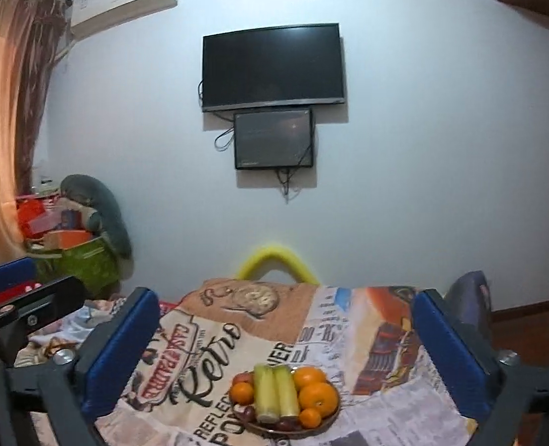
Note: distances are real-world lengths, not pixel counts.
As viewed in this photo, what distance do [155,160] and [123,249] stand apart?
0.56 metres

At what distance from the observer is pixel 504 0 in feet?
3.57

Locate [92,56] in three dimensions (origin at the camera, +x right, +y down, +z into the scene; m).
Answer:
(-1.268, -1.121, 1.596)

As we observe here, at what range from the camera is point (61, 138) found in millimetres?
1723

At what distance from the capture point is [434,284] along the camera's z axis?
4.991ft

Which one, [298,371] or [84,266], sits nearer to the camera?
[298,371]

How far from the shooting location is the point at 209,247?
5.496ft

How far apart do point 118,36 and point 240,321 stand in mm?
1914

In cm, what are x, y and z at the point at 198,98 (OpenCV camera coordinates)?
(-42.3, -67.6, 154.3)

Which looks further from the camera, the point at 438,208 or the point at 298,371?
the point at 438,208

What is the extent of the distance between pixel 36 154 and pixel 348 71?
7.056ft

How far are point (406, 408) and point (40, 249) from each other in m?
1.80

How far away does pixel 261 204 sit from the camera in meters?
1.59

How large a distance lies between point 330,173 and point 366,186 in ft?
0.63

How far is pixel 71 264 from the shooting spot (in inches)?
53.86

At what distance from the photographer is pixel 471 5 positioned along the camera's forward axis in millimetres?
1178

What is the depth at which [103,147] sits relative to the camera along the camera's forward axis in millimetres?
1677

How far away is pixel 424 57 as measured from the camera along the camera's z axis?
1311mm

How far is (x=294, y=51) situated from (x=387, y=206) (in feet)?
3.03

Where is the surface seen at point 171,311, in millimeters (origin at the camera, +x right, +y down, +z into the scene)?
(-263, 227, 728)

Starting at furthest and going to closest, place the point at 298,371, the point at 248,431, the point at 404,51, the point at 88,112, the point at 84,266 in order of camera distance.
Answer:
the point at 88,112, the point at 84,266, the point at 404,51, the point at 298,371, the point at 248,431

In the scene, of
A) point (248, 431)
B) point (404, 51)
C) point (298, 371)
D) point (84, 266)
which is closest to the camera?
point (248, 431)

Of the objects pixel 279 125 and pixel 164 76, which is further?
pixel 164 76
